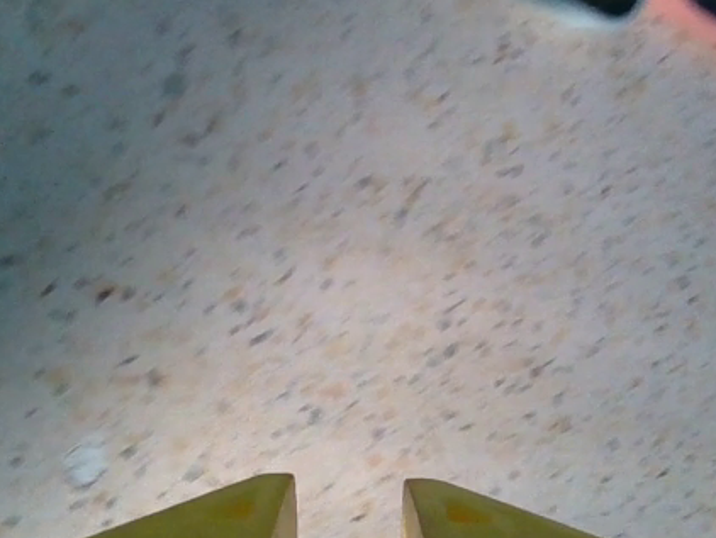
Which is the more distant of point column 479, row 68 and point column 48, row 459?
point column 479, row 68
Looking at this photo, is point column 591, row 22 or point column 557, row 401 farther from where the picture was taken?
point column 557, row 401
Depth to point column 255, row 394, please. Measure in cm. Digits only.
13.5
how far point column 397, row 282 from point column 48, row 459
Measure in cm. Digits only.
7.8
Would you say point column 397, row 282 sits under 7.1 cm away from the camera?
no
